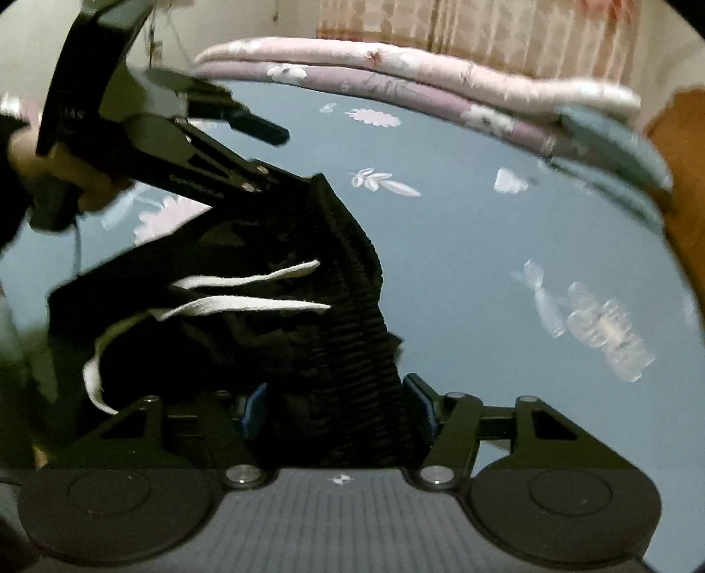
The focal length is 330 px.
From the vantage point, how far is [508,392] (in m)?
0.25

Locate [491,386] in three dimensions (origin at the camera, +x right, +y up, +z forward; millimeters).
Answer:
(128, -71, 256)

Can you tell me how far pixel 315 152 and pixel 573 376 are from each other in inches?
20.72

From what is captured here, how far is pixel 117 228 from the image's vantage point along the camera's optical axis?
0.37 metres

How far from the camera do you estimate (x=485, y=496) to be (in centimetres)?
4.8

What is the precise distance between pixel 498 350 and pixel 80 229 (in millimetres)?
560

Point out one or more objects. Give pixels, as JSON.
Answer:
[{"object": "black garment", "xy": [282, 282]}]

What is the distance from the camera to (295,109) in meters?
0.76

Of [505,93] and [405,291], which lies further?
[505,93]

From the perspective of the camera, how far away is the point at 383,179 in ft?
1.61

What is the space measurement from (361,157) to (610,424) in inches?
21.65

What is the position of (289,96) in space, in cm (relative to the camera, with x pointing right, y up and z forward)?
(-16.4, 64.4, 86.5)

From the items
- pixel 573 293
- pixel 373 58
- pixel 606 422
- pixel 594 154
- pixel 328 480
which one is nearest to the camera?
pixel 328 480

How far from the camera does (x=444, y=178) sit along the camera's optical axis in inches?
20.48

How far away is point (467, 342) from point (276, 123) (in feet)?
2.10

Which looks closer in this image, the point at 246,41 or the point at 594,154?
the point at 594,154

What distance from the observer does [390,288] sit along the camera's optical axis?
1.061 feet

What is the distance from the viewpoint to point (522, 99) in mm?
689
